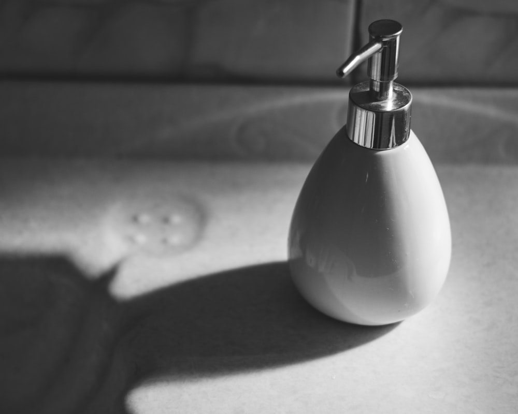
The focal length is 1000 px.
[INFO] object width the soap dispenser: 3.3 in
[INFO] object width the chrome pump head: 1.3 in
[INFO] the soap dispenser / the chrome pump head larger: the soap dispenser
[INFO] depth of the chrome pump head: 21.6 in
